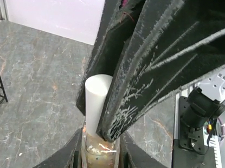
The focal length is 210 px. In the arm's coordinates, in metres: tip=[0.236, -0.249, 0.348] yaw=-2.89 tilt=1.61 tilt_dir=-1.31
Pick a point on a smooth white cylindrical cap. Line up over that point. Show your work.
Smooth white cylindrical cap: at (97, 103)
Where the gripper would land: (102, 133)
Error right in the picture ≈ -0.007 m
Error up in the picture ≈ -0.021 m (measured in the arm's xy plane; from this camera angle, the point appears above the landing spot)
Picture right, in the arm's axes = (cos(yaw), sin(yaw)) = (cos(-2.89), sin(-2.89)) = (-0.969, -0.249)
Picture up, in the arm's axes = (-sin(yaw), cos(yaw)) = (0.249, -0.969)
Move = error right · picture right + error up · picture up = -0.007 · (-0.969, -0.249) + (-0.021) · (0.249, -0.969) = (0.002, 0.022) m
Target = tip + move = (0.236, -0.249) + (0.002, 0.022) = (0.238, -0.227) m
Length of the move = √(0.002² + 0.022²) = 0.022 m
Lined up already (within 0.02 m)? 0.022 ≥ 0.02, so no
